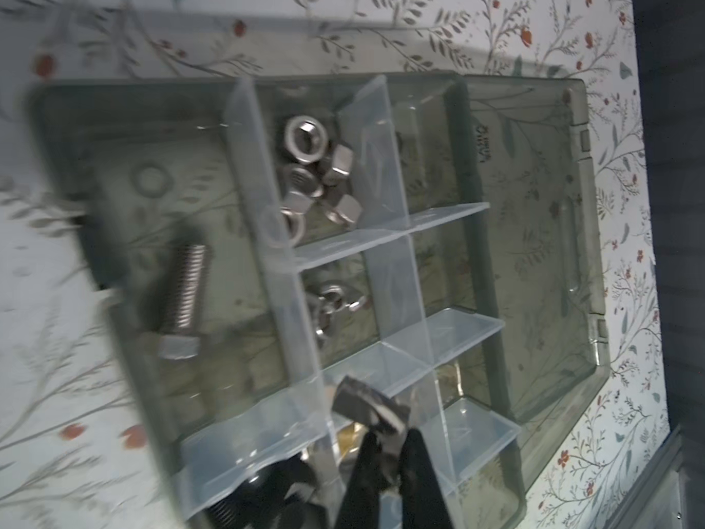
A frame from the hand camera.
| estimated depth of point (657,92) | 15.8 inches |
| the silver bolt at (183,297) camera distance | 6.7 inches |
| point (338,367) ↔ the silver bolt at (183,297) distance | 3.8 inches |
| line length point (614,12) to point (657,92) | 5.1 inches |
